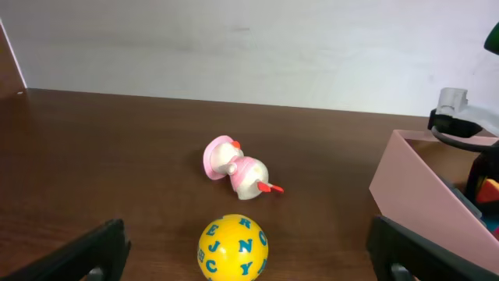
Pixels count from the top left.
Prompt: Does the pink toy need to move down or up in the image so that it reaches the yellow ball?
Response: down

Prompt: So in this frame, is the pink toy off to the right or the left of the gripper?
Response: left

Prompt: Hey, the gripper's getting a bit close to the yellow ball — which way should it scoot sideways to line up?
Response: left

